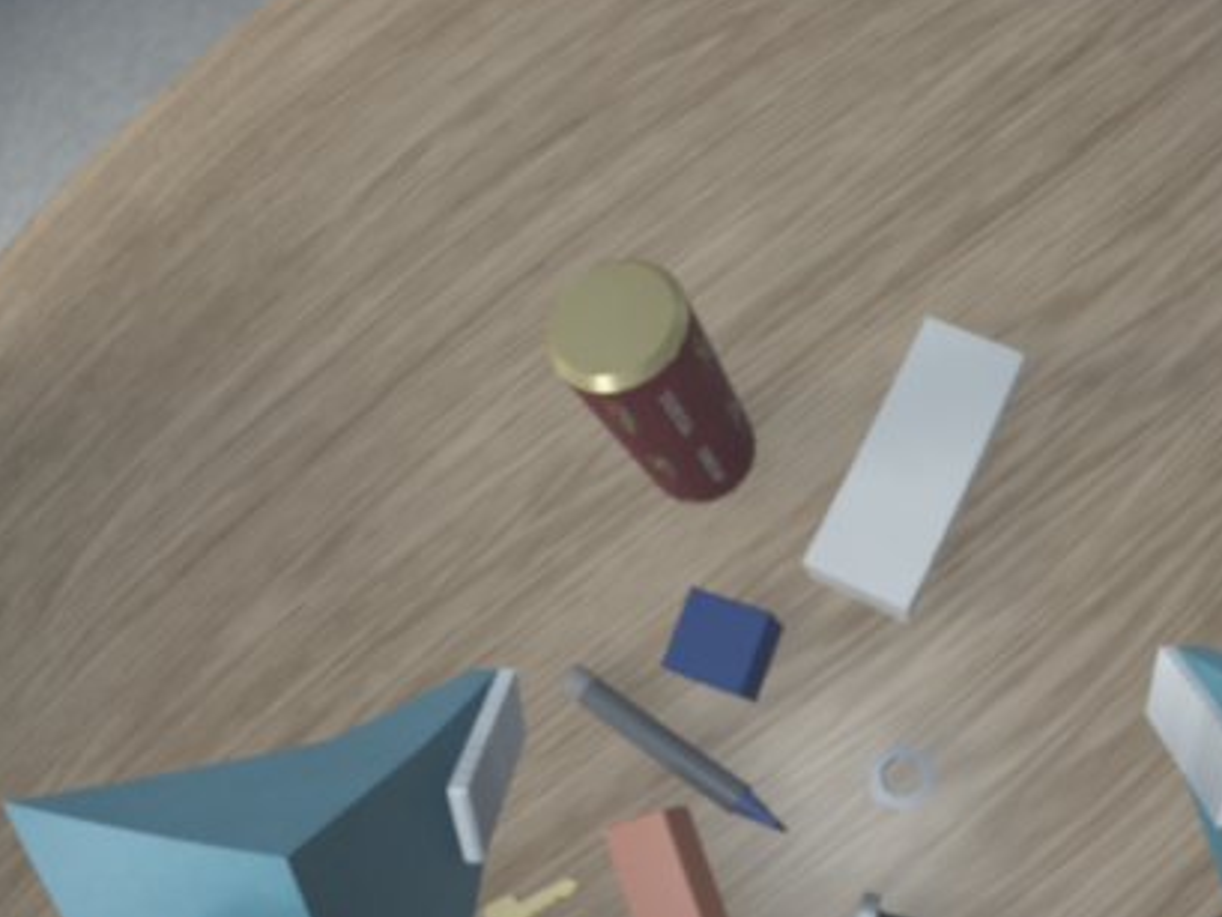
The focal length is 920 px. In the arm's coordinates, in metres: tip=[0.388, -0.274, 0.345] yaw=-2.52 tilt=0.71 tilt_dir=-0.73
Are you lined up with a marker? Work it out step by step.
Marker: pixel (667, 748)
Going straight down, the gripper lands at: (908, 763)
Gap right in the picture ≈ -0.100 m
Gap up in the picture ≈ 0.009 m
Picture right, in the arm's axes = (cos(yaw), sin(yaw)) = (cos(-2.52), sin(-2.52)) = (-0.813, -0.582)
Picture up, in the arm's axes = (-sin(yaw), cos(yaw)) = (0.582, -0.813)
Move = gap right · picture right + gap up · picture up = -0.100 · (-0.813, -0.582) + 0.009 · (0.582, -0.813) = (0.087, 0.051) m
New position = tip + move = (0.388, -0.274) + (0.087, 0.051) = (0.475, -0.223) m
Distance to move = √(0.087² + 0.051²) = 0.101 m
Lined up (within 0.02 m)? 0.101 ≥ 0.02, so no
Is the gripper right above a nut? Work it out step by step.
Nut: pixel (879, 775)
Going straight down, the gripper lands at: (908, 763)
Gap right in the picture ≈ -0.012 m
Gap up in the picture ≈ -0.004 m
Picture right, in the arm's axes = (cos(yaw), sin(yaw)) = (cos(-2.52), sin(-2.52)) = (-0.813, -0.582)
Picture up, in the arm's axes = (-sin(yaw), cos(yaw)) = (0.582, -0.813)
Move = gap right · picture right + gap up · picture up = -0.012 · (-0.813, -0.582) + (-0.004) · (0.582, -0.813) = (0.007, 0.010) m
New position = tip + move = (0.388, -0.274) + (0.007, 0.010) = (0.395, -0.264) m
Distance to move = √(0.007² + 0.010²) = 0.012 m
Lined up (within 0.02 m)? 0.012 < 0.02, so yes
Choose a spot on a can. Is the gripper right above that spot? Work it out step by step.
Can: pixel (652, 377)
Going straight down, the gripper lands at: (908, 763)
Gap right in the picture ≈ -0.074 m
Gap up in the picture ≈ 0.125 m
Picture right, in the arm's axes = (cos(yaw), sin(yaw)) = (cos(-2.52), sin(-2.52)) = (-0.813, -0.582)
Picture up, in the arm's axes = (-sin(yaw), cos(yaw)) = (0.582, -0.813)
Move = gap right · picture right + gap up · picture up = -0.074 · (-0.813, -0.582) + 0.125 · (0.582, -0.813) = (0.133, -0.059) m
New position = tip + move = (0.388, -0.274) + (0.133, -0.059) = (0.521, -0.333) m
Distance to move = √(0.133² + (-0.059)²) = 0.145 m
Lined up (within 0.02 m)? 0.145 ≥ 0.02, so no
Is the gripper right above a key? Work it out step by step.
Key: pixel (518, 912)
Going straight down, the gripper lands at: (908, 763)
Gap right in the picture ≈ -0.174 m
Gap up in the picture ≈ -0.067 m
Picture right, in the arm's axes = (cos(yaw), sin(yaw)) = (cos(-2.52), sin(-2.52)) = (-0.813, -0.582)
Picture up, in the arm's axes = (-sin(yaw), cos(yaw)) = (0.582, -0.813)
Move = gap right · picture right + gap up · picture up = -0.174 · (-0.813, -0.582) + (-0.067) · (0.582, -0.813) = (0.102, 0.156) m
New position = tip + move = (0.388, -0.274) + (0.102, 0.156) = (0.490, -0.118) m
Distance to move = √(0.102² + 0.156²) = 0.186 m
Lined up (within 0.02 m)? 0.186 ≥ 0.02, so no
